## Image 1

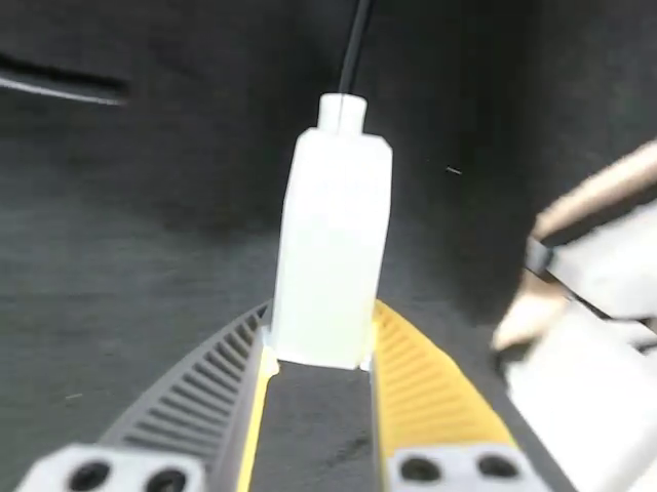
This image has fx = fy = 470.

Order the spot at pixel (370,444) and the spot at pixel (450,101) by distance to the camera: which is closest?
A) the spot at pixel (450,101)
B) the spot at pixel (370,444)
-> A) the spot at pixel (450,101)
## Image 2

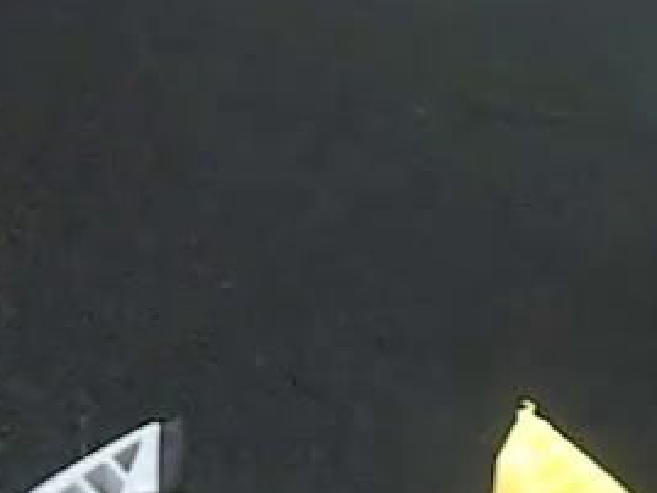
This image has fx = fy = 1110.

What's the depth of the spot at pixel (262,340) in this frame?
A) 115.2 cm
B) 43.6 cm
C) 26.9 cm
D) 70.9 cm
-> C) 26.9 cm
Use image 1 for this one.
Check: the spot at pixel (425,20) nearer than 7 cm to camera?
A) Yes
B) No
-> B) No
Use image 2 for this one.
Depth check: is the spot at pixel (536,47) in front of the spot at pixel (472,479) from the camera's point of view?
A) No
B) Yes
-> A) No
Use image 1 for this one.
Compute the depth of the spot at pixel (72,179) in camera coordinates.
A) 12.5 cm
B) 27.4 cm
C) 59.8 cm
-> A) 12.5 cm
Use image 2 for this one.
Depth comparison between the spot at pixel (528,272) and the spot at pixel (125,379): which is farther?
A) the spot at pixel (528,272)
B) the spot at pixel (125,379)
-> A) the spot at pixel (528,272)
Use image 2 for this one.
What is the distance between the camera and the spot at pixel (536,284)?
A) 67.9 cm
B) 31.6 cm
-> B) 31.6 cm
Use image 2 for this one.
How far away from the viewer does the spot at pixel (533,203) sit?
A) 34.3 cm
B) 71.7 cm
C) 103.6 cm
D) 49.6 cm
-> A) 34.3 cm
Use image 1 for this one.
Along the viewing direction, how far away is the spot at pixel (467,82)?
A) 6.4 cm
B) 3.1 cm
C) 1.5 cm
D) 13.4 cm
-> D) 13.4 cm
